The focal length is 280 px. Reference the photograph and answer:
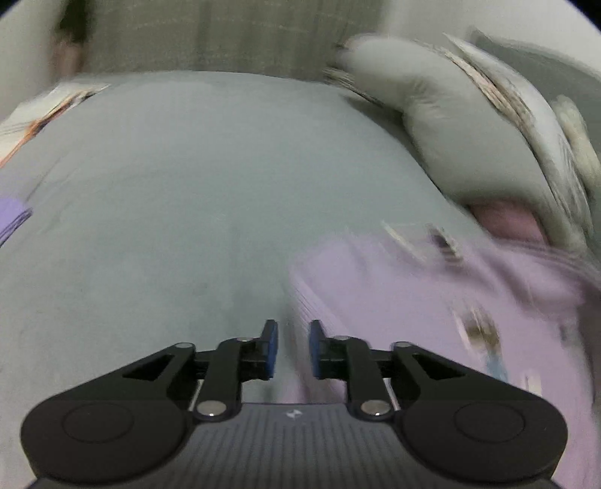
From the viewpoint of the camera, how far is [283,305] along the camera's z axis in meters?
0.245

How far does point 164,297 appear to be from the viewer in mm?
221

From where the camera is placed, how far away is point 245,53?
5.055ft

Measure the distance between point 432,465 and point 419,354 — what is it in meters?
0.054

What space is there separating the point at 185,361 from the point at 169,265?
7.26 inches

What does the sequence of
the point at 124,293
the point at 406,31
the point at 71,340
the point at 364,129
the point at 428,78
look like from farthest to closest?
the point at 406,31
the point at 364,129
the point at 428,78
the point at 124,293
the point at 71,340

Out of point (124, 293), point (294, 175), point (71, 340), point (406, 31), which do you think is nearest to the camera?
point (71, 340)

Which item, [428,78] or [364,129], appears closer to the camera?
[428,78]

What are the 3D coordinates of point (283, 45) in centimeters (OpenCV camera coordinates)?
(-8.3, -151.2, 155.3)

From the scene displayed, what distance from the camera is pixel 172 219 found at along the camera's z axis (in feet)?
0.944

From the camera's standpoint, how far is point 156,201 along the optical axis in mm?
302

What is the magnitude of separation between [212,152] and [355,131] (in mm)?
385

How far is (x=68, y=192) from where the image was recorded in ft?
0.926

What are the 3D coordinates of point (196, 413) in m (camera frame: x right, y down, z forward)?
(-0.024, 0.037, 0.057)

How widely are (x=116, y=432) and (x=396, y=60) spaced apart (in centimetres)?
88.6

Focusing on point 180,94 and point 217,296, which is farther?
point 180,94

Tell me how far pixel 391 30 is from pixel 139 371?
2526 mm

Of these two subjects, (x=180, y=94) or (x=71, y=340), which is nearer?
(x=71, y=340)

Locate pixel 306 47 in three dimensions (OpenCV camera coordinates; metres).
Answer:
(0.080, -1.524, 1.591)

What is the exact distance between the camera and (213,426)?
0.053 metres

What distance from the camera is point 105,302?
7.93 inches

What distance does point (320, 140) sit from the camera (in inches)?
20.63

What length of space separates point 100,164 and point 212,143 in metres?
0.190
